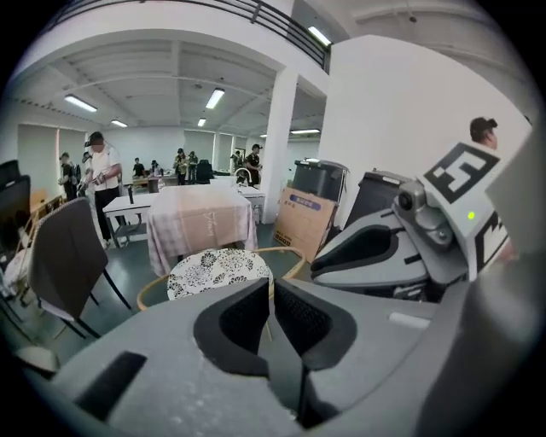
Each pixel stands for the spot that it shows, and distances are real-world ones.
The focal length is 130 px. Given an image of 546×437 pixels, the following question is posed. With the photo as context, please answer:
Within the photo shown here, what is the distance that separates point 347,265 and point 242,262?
0.56 m

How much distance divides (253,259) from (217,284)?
0.662ft

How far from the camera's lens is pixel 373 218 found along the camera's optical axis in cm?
13.0

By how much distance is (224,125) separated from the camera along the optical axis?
14.528ft

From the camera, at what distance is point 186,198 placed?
30.06 inches

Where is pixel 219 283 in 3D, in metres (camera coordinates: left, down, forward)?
(0.219, 0.280, 0.471)

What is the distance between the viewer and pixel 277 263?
1264 millimetres

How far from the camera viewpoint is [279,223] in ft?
5.22

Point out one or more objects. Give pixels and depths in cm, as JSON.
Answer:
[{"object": "cushion", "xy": [217, 269], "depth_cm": 53.8}, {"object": "table", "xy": [200, 218], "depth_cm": 67.7}]

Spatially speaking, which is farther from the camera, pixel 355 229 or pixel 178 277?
pixel 178 277

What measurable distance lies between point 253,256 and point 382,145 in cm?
200.9

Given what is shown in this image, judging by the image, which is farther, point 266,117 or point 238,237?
point 266,117

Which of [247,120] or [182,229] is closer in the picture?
[182,229]

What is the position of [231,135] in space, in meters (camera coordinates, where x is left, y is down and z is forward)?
(1.846, -3.601, 5.055)

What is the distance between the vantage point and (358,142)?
1.50 meters

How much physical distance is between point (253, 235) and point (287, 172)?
424.2 cm

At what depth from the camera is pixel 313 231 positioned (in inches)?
49.88

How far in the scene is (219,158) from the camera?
522.3 cm
